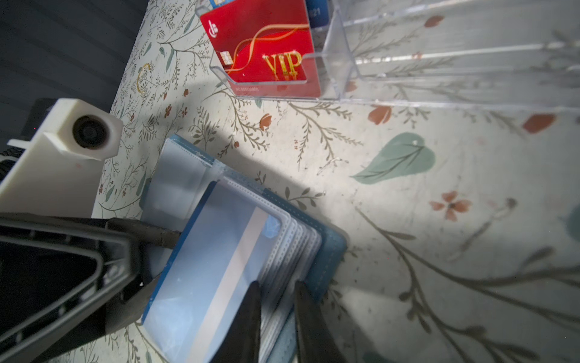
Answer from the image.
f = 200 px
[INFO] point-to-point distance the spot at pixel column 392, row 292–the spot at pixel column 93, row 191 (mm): 199
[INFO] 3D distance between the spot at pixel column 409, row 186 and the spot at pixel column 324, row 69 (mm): 69
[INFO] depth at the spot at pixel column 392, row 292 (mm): 83
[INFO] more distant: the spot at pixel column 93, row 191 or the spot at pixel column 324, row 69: spot at pixel column 93, row 191
